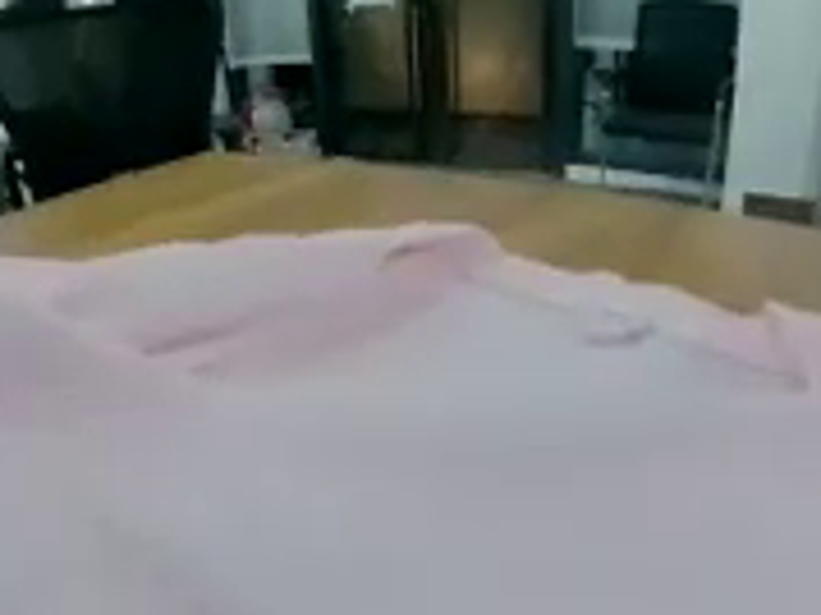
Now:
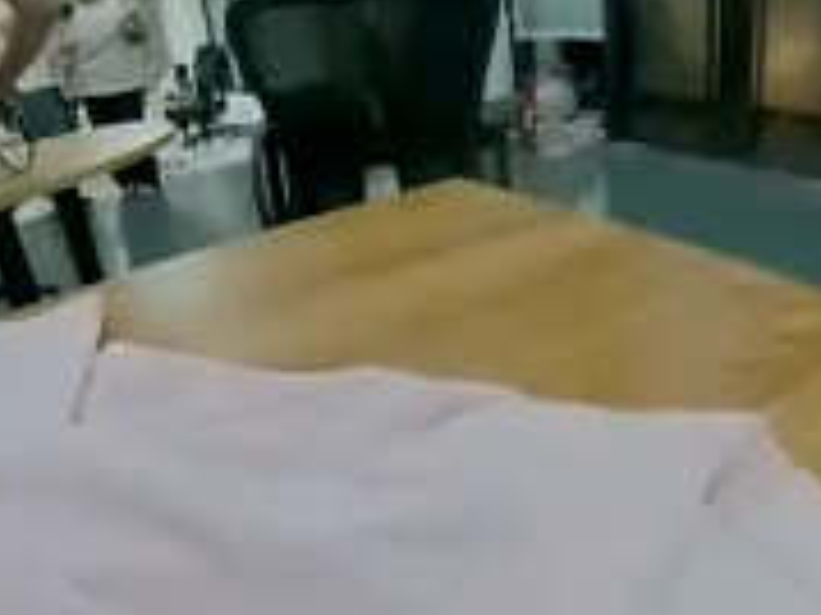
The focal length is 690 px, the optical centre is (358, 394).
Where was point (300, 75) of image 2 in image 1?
[35, 96]
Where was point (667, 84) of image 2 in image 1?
[372, 99]
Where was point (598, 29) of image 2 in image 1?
[305, 53]
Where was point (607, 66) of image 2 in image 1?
[317, 86]
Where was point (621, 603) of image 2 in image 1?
[410, 330]
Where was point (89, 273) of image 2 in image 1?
out of view
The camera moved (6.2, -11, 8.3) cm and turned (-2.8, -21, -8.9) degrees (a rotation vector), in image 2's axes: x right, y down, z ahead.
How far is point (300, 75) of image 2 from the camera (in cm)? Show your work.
Same point in image 1: (35, 96)
Lens distortion: too large to triangulate
Estimated depth ~ 126.9 cm
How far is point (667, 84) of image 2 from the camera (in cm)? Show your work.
Same point in image 1: (372, 99)
Lens distortion: too large to triangulate
Estimated depth ~ 367.7 cm
